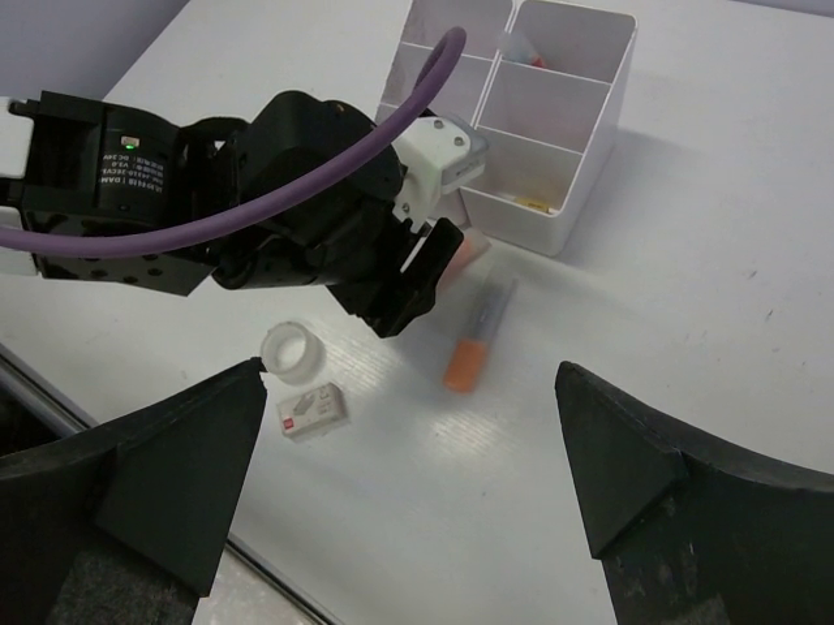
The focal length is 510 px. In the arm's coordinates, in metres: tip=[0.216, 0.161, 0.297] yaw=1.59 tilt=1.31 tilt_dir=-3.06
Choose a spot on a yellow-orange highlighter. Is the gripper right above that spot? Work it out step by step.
Yellow-orange highlighter: at (471, 354)
Where the gripper would land: (506, 479)
Offset right in the picture ≈ -0.021 m
Offset up in the picture ≈ 0.097 m
Picture right, in the arm's axes = (cos(yaw), sin(yaw)) = (cos(1.59), sin(1.59)) = (-0.019, 1.000)
Picture up, in the arm's axes = (-sin(yaw), cos(yaw)) = (-1.000, -0.019)
Move = offset right · picture right + offset up · picture up = -0.021 · (-0.019, 1.000) + 0.097 · (-1.000, -0.019) = (-0.097, -0.023) m
New position = tip + move = (0.216, 0.161) + (-0.097, -0.023) = (0.119, 0.138) m
Distance to move = √((-0.097)² + (-0.023)²) = 0.100 m
Lined up (within 0.02 m)? 0.100 ≥ 0.02, so no
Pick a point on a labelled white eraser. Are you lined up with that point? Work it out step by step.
Labelled white eraser: at (319, 406)
Where the gripper would land: (506, 479)
Offset right in the picture ≈ -0.153 m
Offset up in the picture ≈ 0.061 m
Picture right, in the arm's axes = (cos(yaw), sin(yaw)) = (cos(1.59), sin(1.59)) = (-0.019, 1.000)
Picture up, in the arm's axes = (-sin(yaw), cos(yaw)) = (-1.000, -0.019)
Move = offset right · picture right + offset up · picture up = -0.153 · (-0.019, 1.000) + 0.061 · (-1.000, -0.019) = (-0.058, -0.154) m
New position = tip + move = (0.216, 0.161) + (-0.058, -0.154) = (0.158, 0.007) m
Distance to move = √((-0.058)² + (-0.154)²) = 0.165 m
Lined up (within 0.02 m)? 0.165 ≥ 0.02, so no
